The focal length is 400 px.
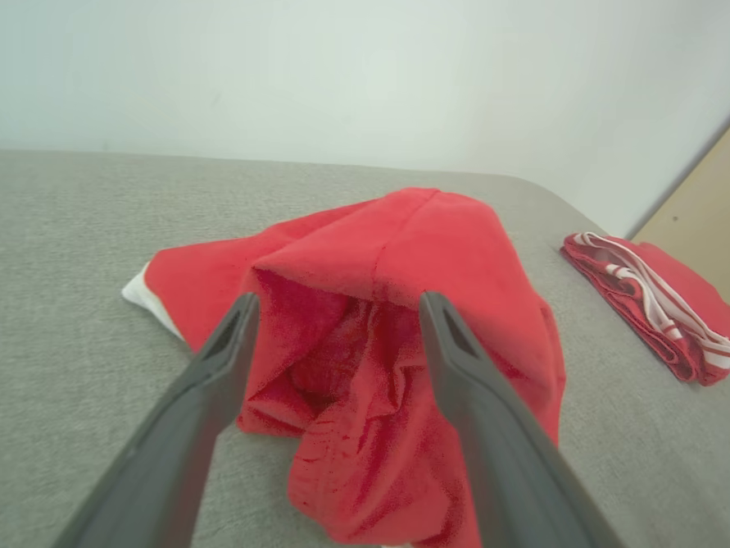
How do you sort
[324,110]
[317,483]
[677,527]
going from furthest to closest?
[324,110] > [677,527] > [317,483]

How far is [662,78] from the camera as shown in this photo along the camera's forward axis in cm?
83.9

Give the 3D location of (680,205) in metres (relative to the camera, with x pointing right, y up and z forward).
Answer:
(0.881, 0.191, 1.153)

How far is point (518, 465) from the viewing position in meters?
0.065

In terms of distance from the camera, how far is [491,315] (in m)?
0.127

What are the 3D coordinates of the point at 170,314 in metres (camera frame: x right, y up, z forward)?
(-0.090, -0.019, 0.175)

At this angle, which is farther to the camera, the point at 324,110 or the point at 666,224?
the point at 666,224

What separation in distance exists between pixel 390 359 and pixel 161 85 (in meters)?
0.450

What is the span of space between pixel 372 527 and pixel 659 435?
0.792 ft

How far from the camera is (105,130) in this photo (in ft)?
1.429

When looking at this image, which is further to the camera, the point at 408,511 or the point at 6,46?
the point at 6,46

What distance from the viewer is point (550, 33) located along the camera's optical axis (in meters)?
0.646

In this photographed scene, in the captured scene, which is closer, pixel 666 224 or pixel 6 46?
pixel 6 46

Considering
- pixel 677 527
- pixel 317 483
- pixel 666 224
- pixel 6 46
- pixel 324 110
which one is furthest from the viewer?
pixel 666 224

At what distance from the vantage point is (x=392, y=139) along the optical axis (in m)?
0.638

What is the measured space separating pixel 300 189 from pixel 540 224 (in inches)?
11.26

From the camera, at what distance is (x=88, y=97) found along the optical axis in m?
0.407

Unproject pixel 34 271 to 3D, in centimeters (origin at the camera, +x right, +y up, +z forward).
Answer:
(-17.2, 0.2, 19.0)

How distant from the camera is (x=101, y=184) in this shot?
0.270 m

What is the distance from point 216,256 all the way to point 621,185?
3.756ft

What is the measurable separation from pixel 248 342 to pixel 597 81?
89.2 cm

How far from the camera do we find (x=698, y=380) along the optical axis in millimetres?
323

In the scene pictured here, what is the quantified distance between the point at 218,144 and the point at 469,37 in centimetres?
38.7
